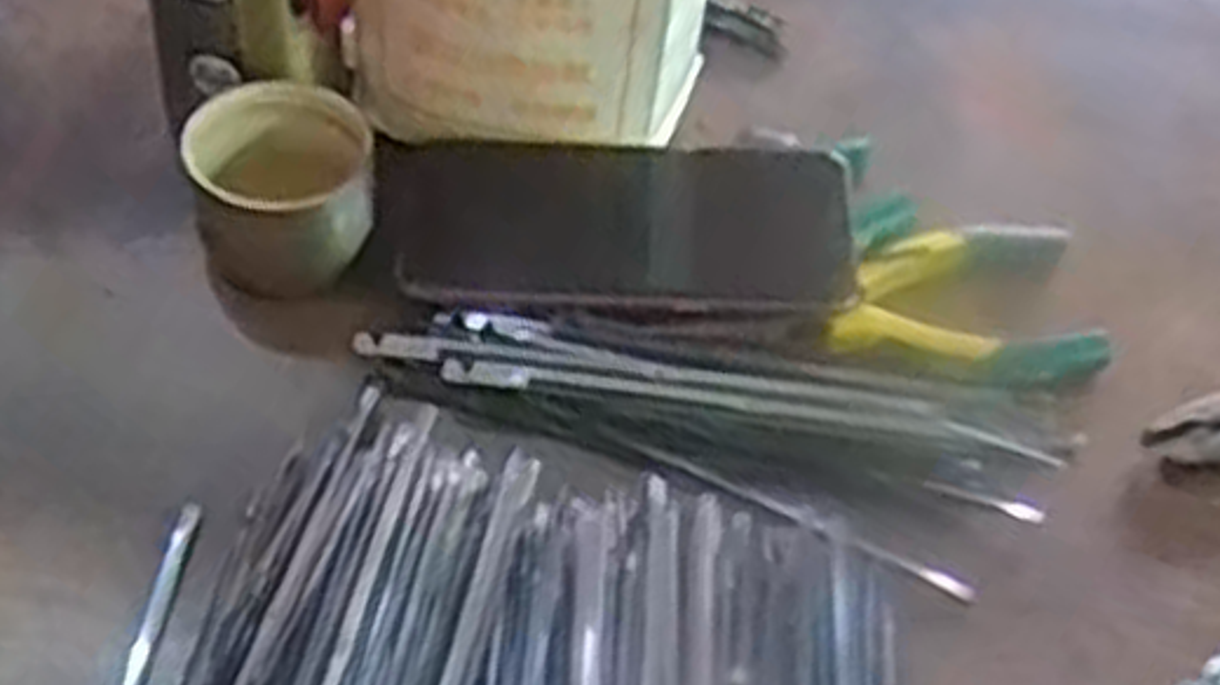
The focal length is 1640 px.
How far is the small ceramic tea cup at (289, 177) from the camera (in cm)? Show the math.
Edges: (276, 81), (276, 299)
Actual span ≈ 7.5 cm
Span in the image = 299 - 81 = 218 px
Depth = focal length · actual span / span in the image = 1640 · 7.5 / 218 = 56.4 cm
